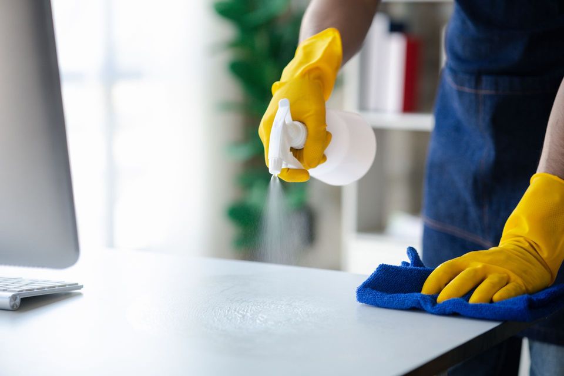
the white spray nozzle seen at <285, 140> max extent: 10 cm
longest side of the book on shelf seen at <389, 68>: 24 cm
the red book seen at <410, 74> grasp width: 3 cm
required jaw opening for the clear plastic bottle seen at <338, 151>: 10 cm
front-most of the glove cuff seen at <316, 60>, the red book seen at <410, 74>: the glove cuff
